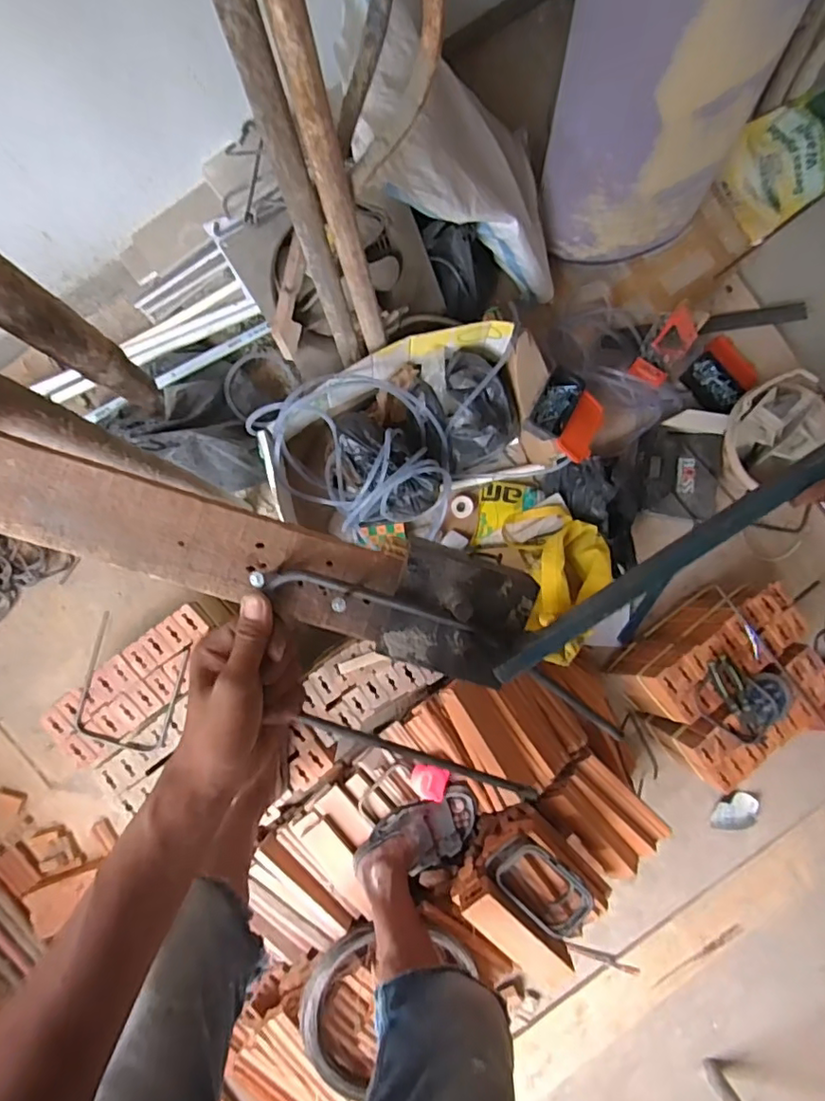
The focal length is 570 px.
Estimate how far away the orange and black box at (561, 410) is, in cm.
117.6
